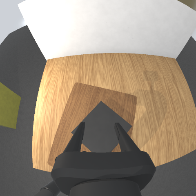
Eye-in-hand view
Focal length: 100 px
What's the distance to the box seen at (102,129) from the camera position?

~36.1 centimeters.

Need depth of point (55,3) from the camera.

~29.4 centimeters.

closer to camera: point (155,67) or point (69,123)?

Point (69,123).

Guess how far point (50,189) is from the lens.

~31.1 centimeters.

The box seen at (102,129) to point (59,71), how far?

~45.5 centimeters.

